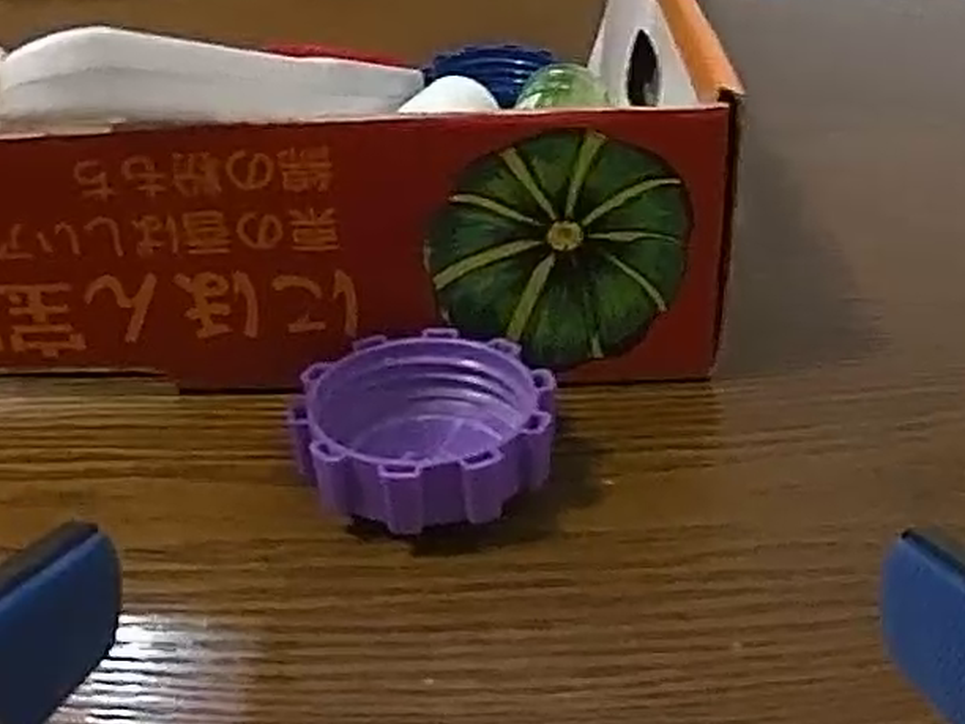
In this photo, with respect to the purple cap at pixel <435, 399>, does the red cardboard box at pixel <207, 256> appear left or right?
left
If the fingers spread to 9 cm, is the purple cap at pixel <435, 399> too wide for them?
nope
If you start at the red cardboard box at pixel <207, 256> and move toward the purple cap at pixel <435, 399> in the picture, do you go down or up?
down
